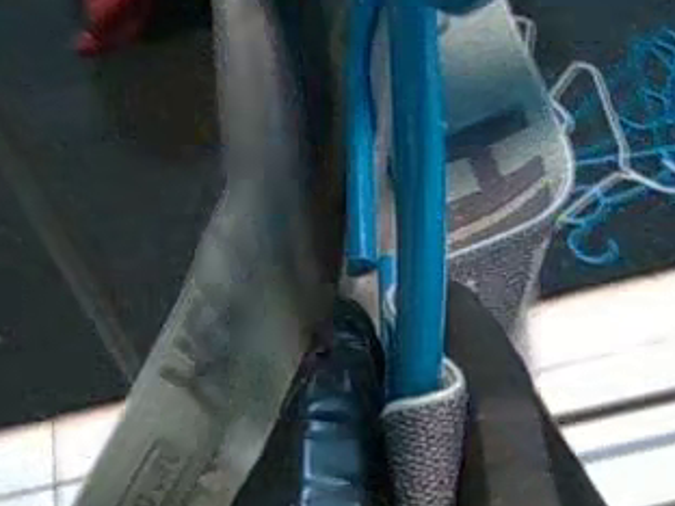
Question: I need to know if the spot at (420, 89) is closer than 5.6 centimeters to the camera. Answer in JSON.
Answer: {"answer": false}

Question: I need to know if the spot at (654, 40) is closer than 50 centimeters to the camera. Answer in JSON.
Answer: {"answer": false}

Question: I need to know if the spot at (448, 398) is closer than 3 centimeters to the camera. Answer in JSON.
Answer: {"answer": false}

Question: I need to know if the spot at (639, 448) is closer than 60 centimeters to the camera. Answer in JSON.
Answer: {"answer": false}

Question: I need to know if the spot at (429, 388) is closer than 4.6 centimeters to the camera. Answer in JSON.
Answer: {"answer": false}

